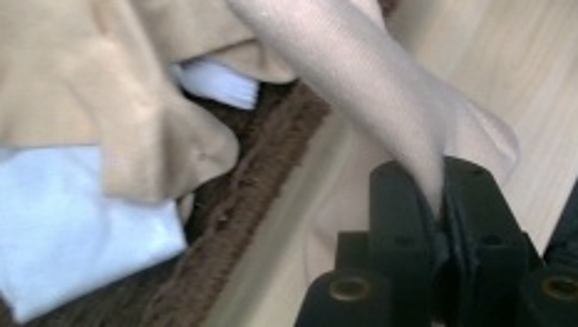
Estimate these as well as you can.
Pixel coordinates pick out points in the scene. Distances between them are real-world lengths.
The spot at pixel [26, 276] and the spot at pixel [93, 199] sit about 0.044 m from each other.
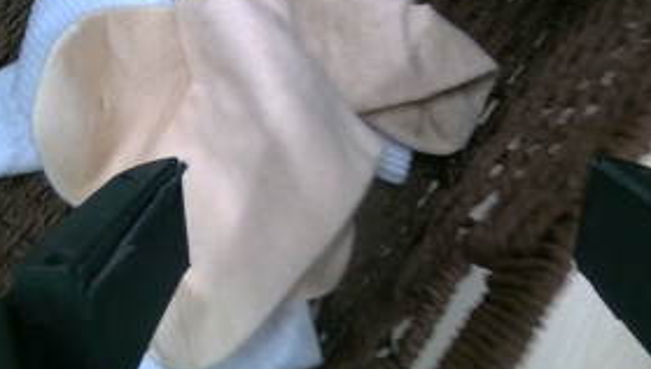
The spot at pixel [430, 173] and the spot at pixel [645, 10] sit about 0.104 m from each other.
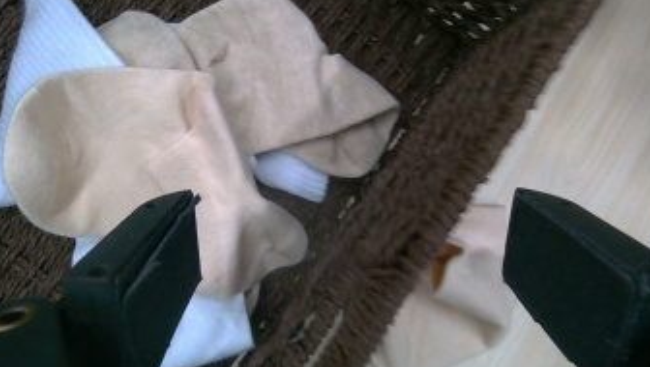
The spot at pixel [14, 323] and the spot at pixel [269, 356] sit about 0.131 m from each other.
